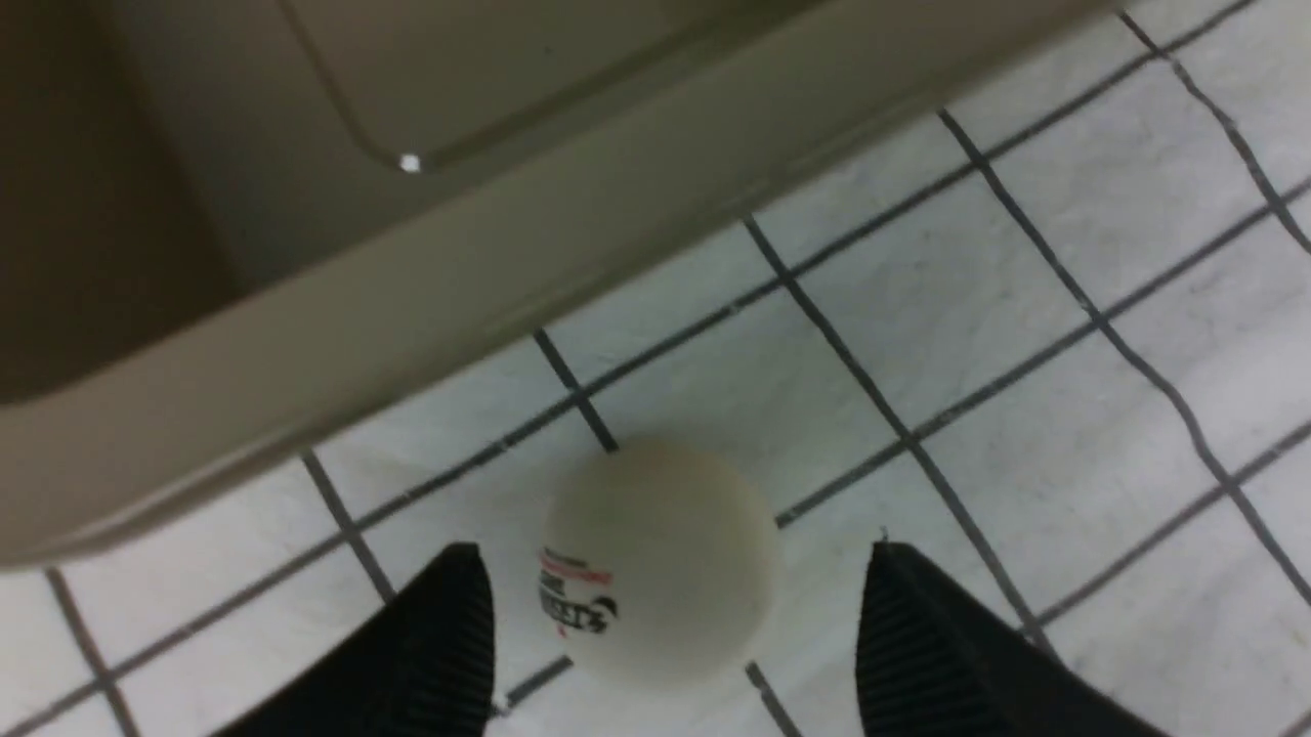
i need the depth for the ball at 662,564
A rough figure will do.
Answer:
about 14 centimetres
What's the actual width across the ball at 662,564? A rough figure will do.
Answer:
about 4 centimetres
